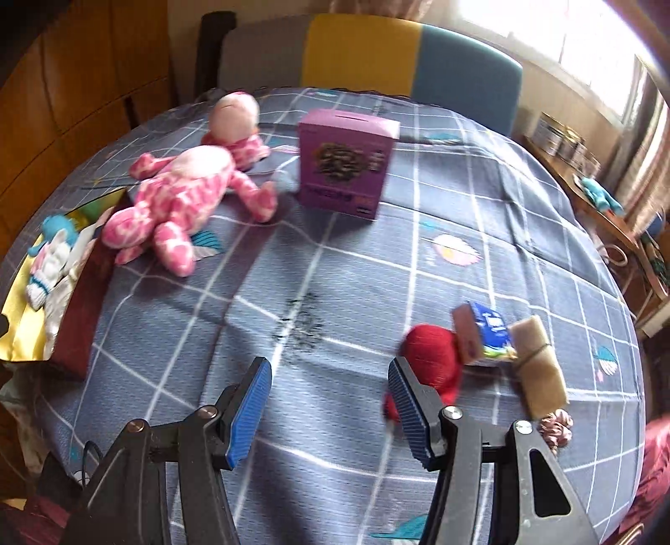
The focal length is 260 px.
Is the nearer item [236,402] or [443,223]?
[236,402]

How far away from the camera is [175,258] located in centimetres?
21.0

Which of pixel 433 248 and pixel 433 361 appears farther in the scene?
pixel 433 248

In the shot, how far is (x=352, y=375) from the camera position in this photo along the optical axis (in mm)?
203

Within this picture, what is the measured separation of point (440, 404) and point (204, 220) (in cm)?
28.4

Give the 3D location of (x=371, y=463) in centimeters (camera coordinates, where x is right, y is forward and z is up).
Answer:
(3.2, 16.1, -12.9)

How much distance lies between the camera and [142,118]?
0.79 meters

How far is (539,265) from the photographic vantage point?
293 mm

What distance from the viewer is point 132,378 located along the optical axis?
0.576 ft

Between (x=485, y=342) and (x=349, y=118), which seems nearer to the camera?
(x=485, y=342)

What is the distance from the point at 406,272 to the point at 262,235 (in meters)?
0.17

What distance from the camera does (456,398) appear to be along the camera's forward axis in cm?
19.2

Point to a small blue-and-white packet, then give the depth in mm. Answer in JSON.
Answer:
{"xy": [486, 336], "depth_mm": 177}

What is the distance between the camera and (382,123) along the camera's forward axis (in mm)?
231

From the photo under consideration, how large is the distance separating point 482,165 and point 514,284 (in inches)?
10.19

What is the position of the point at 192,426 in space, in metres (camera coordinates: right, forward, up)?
(-0.043, 0.064, -0.042)

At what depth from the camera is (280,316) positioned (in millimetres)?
226

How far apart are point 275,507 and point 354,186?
0.31m
